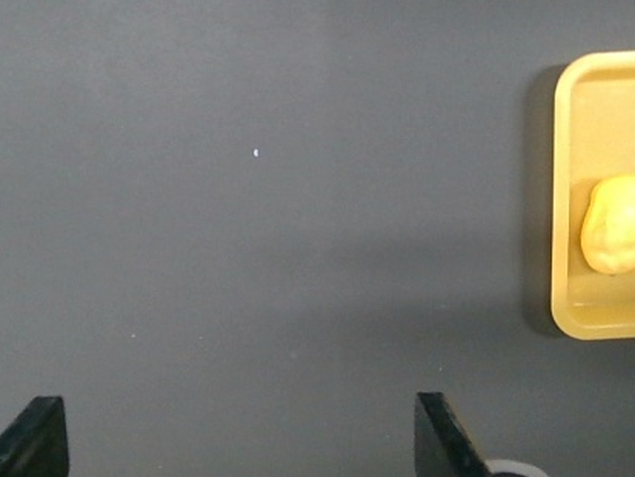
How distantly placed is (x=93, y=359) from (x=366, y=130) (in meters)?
0.35

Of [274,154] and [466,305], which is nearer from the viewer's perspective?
[274,154]

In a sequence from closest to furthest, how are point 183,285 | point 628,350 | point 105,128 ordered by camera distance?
1. point 105,128
2. point 183,285
3. point 628,350

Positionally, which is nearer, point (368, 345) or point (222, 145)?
point (222, 145)

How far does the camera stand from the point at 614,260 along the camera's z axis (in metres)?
0.55

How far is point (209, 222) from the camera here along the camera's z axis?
1.844 feet

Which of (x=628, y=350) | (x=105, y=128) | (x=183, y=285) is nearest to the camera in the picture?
(x=105, y=128)

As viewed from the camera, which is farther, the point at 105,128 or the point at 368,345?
the point at 368,345

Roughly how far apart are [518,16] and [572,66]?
6.6cm

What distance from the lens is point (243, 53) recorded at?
0.53m

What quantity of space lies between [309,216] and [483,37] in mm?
227

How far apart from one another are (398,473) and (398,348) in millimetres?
135

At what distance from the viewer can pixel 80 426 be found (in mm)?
599

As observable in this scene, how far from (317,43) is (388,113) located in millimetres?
90

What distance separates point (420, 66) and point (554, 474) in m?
0.43

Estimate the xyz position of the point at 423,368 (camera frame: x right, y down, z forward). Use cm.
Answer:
(10.4, 12.8, 60.5)

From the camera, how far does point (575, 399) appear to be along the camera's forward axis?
2.033 ft

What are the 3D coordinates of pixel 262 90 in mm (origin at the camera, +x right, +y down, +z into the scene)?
(-51, -136, 538)

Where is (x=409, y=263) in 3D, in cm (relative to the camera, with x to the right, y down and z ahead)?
(8.8, 2.4, 58.1)

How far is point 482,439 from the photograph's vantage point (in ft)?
2.05

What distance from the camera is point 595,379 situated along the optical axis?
0.62 m

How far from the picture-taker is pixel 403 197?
567 mm

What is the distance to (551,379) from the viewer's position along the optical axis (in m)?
0.61
